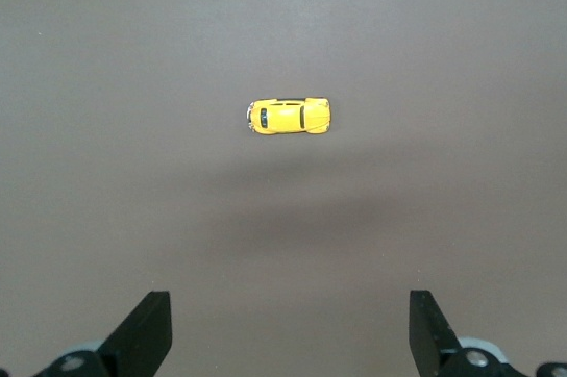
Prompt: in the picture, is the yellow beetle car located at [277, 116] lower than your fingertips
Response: no

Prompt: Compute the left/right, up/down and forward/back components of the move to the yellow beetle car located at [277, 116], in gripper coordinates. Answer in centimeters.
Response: 4.1 centimeters to the left / 6.7 centimeters up / 36.5 centimeters forward

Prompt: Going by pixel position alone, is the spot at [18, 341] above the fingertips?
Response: no

